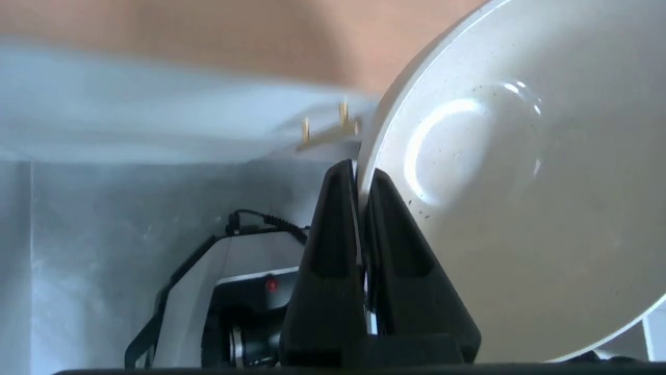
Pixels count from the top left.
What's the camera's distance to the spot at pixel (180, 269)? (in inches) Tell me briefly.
About 31.4 in from the camera.
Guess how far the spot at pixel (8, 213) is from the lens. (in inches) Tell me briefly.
Estimated at 23.9 in.
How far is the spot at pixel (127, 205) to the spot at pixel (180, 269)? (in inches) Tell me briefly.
My estimate is 7.6 in.
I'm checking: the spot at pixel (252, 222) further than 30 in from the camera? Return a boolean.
True
